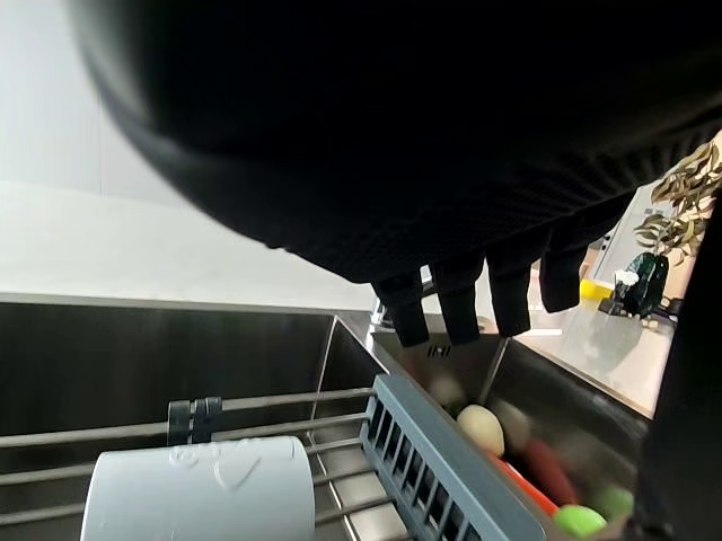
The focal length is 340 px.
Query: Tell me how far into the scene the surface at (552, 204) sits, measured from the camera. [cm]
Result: 7.3
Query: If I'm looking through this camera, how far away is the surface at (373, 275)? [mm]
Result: 95
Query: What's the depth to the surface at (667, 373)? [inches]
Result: 2.2
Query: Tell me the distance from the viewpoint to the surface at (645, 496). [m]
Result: 0.061
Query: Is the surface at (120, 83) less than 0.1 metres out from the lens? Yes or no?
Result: Yes.
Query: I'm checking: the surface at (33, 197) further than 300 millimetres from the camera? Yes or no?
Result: Yes.
